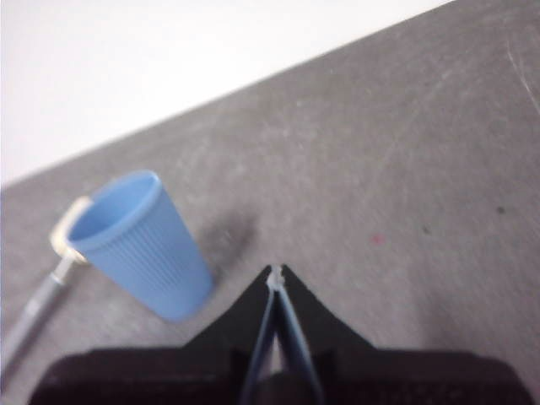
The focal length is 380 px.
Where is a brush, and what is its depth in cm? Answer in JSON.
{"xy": [38, 303], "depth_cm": 41.9}
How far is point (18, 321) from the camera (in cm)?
40.9
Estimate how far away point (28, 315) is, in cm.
40.9
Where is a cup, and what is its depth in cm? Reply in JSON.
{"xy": [144, 245], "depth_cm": 27.6}
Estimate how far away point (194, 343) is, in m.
0.081
